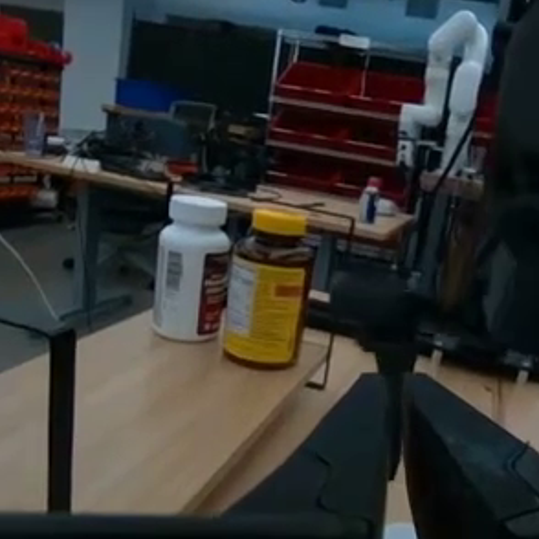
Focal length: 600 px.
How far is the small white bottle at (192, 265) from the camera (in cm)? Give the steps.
Actual span ≈ 13.1 cm
Edge pixels: (186, 339), (198, 196)
Span in the image = √((198 - 186)² + (339 - 196)²) = 144 px
Depth = focal length × actual span / span in the image = 600 × 13.1 / 144 = 54.6 cm
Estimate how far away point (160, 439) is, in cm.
39.3
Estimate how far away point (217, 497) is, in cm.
41.2
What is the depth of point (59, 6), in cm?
452.5
